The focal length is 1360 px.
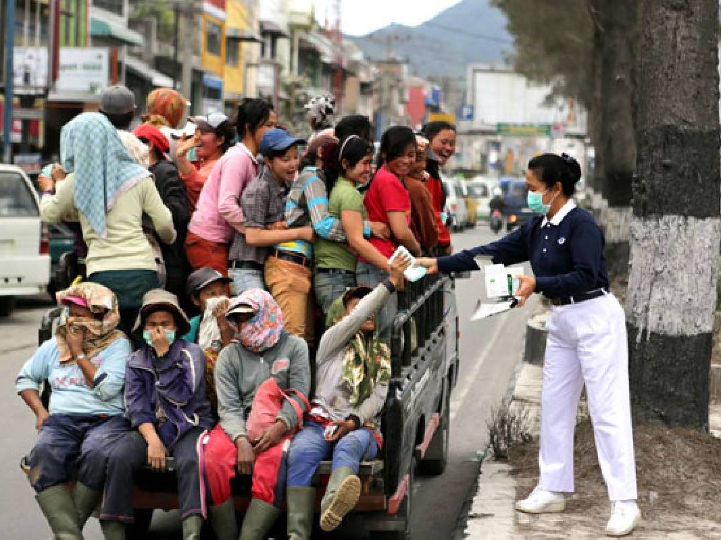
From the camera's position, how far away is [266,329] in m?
6.44

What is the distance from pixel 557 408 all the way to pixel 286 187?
6.62 feet

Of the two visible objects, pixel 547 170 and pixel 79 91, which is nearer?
pixel 547 170

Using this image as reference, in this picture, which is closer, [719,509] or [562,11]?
[719,509]

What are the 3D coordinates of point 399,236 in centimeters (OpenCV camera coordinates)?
(22, -19, 774)

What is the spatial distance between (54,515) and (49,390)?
0.89m

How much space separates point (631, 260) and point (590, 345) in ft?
4.83

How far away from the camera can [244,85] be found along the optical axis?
6745 centimetres

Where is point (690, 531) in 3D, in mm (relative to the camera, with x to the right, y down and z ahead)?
(1598, 1269, 6564)

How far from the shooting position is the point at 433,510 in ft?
27.0

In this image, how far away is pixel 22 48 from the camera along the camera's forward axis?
35.7 metres

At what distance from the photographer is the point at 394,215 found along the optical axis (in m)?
7.75

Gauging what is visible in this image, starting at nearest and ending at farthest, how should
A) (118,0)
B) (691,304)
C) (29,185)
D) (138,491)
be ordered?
(138,491), (691,304), (29,185), (118,0)

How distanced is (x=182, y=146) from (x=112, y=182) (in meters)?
1.01

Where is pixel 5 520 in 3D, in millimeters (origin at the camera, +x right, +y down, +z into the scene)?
(-2008, 1414, 7696)

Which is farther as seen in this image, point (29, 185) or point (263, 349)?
point (29, 185)

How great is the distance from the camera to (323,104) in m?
9.15

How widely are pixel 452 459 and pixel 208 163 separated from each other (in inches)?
117

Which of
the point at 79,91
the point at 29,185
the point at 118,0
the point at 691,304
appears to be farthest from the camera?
the point at 118,0

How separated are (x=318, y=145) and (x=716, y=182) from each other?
2.33m

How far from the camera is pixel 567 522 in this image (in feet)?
22.3

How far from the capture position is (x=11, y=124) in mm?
31111

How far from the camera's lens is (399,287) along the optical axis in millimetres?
6510
